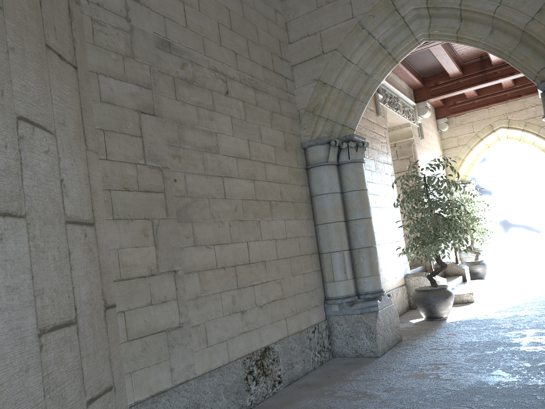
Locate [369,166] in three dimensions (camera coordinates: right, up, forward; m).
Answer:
(1.07, 0.66, 5.19)

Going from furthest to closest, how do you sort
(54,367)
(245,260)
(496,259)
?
(496,259)
(245,260)
(54,367)

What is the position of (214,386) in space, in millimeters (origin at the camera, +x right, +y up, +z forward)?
(-308, -845, 2495)

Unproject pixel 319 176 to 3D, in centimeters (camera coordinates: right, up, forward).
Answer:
(37, 40, 375)

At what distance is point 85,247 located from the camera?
1.85 meters

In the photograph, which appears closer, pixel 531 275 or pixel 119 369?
pixel 119 369

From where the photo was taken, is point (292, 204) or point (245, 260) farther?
point (292, 204)

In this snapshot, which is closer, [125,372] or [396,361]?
[125,372]

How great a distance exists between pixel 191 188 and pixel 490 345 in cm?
244

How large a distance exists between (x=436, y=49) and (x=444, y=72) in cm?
142

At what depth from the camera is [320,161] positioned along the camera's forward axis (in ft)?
12.3

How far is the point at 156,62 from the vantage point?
2.52 m

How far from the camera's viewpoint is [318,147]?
12.4 feet

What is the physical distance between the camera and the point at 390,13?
3.45 metres

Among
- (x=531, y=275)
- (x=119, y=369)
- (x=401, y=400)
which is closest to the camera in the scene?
(x=119, y=369)

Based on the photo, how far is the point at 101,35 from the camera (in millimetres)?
2223

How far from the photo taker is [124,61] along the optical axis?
7.62 ft

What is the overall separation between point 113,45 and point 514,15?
2.49 metres

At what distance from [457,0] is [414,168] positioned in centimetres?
170

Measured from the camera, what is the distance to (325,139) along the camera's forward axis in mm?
3732

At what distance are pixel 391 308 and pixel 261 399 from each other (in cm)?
153

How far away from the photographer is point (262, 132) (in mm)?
3341

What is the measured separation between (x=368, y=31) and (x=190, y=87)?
1.59 meters
